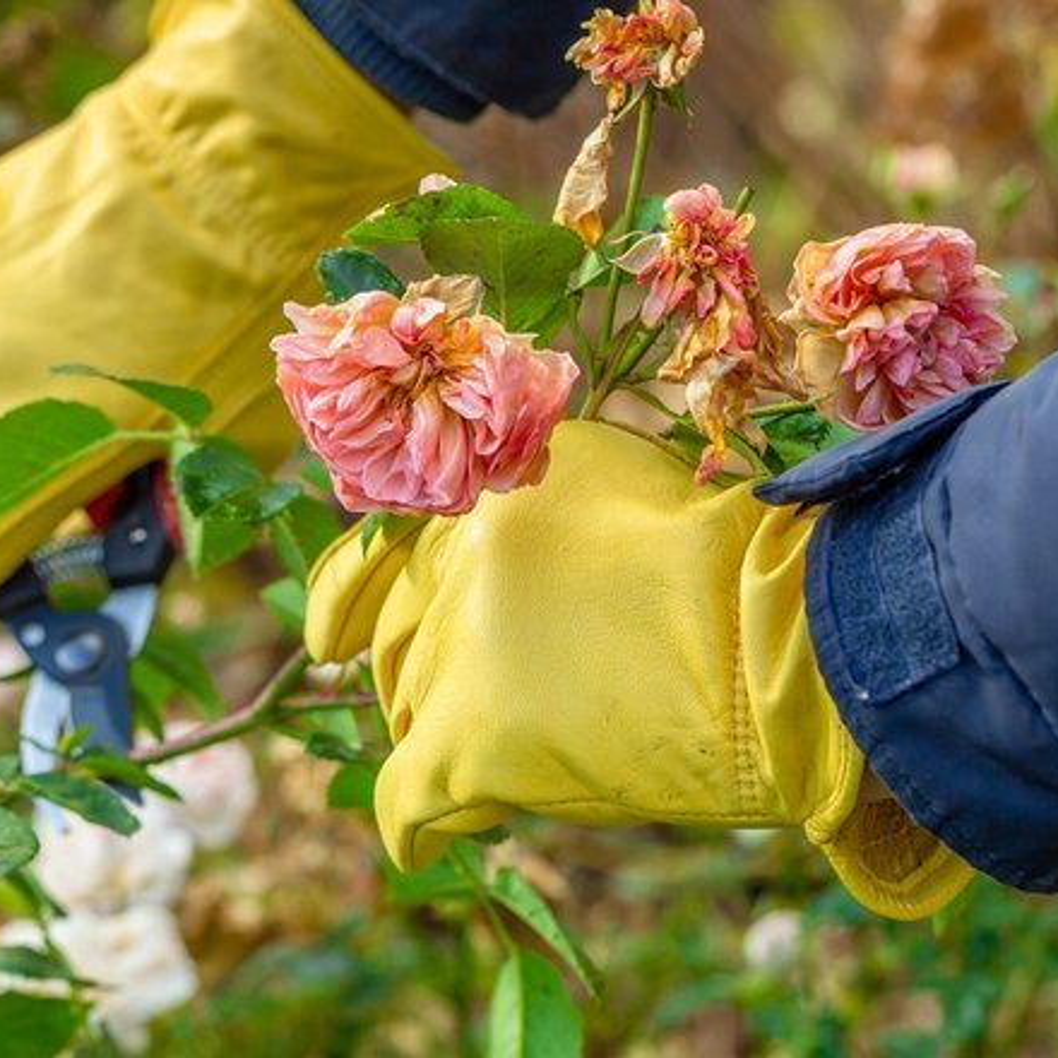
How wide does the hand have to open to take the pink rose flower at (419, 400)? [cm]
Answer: About 6.6 centimetres.
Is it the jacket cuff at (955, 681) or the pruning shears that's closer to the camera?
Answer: The jacket cuff.
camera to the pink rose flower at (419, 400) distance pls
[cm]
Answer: About 79.5 centimetres.
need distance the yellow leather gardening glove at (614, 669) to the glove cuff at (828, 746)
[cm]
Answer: About 5.4 centimetres.
